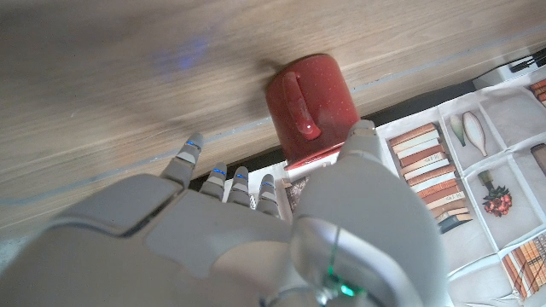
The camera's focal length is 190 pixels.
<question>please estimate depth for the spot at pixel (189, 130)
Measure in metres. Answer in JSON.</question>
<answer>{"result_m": 0.220}</answer>
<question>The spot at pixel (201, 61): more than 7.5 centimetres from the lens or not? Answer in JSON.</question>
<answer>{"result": true}</answer>
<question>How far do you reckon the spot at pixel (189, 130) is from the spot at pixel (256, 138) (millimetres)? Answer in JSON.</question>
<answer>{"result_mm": 150}</answer>
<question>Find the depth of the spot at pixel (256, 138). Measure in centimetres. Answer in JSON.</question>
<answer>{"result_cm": 35.4}</answer>
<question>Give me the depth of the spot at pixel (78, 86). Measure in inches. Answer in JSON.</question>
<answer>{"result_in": 4.4}</answer>
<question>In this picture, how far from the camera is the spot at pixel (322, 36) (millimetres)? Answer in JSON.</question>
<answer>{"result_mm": 150}</answer>
